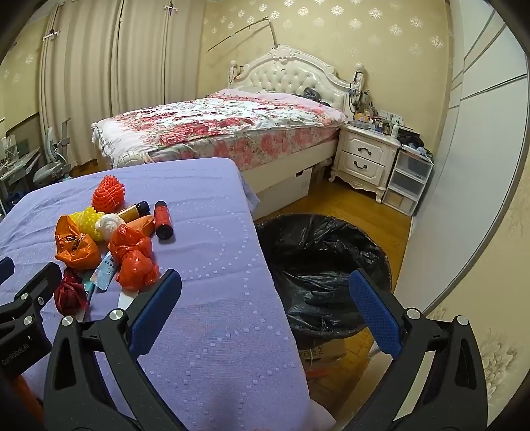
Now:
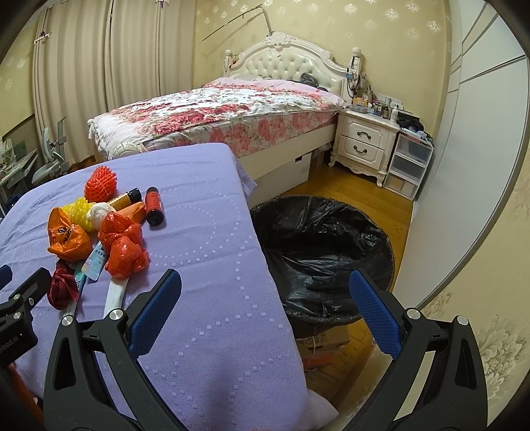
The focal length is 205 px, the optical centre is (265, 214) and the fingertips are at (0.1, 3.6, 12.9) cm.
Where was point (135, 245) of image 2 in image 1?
[146, 259]
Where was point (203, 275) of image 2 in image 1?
[213, 290]
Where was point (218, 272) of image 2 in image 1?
[227, 287]
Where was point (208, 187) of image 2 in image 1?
[216, 203]
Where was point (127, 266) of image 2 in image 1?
[139, 279]
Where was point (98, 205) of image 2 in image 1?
[108, 216]
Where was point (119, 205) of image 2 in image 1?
[128, 216]
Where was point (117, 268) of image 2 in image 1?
[130, 281]
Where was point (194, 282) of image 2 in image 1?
[205, 296]
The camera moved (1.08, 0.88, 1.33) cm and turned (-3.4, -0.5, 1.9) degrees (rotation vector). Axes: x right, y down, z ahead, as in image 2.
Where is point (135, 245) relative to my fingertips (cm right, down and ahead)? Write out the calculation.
Same point in image 1: (146, 259)
Lens distortion: too large to triangulate
Depth ≈ 17.4 cm
Right of the camera ≈ -13.2 cm
Down from the camera ≈ 3.2 cm
From the fingertips = (right, down, depth) - fingertips = (-13.2, 3.2, 17.4) - (0.1, 3.6, 12.9) = (-13.3, -0.4, 4.5) cm
Would closing now pinch that exact spot? no
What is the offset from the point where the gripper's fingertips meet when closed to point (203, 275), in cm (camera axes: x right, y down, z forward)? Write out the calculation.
Same point in image 1: (213, 290)
Lens distortion: small
Without the rotation = (213, 290) rotated by (3.4, 0.5, -1.9) degrees = (218, 278)
Parallax in x = 218 - 203 = 15 px
Pixels from centre = 218 - 265 = -47 px
Depth = (focal length * move right - pixels from centre * move ahead) / parallax = (205 * 1.08 - (-47) * 1.33) / 15 = (221.4 - (-62.51)) / 15 = 283.91 / 15 = 18.9 cm
Right of the camera ≈ -6.2 cm
Down from the camera ≈ 6.0 cm
From the fingertips = (right, down, depth) - fingertips = (-6.2, 6.0, 18.9) - (0.1, 3.6, 12.9) = (-6.3, 2.4, 6.0) cm
Would closing now pinch that exact spot? no
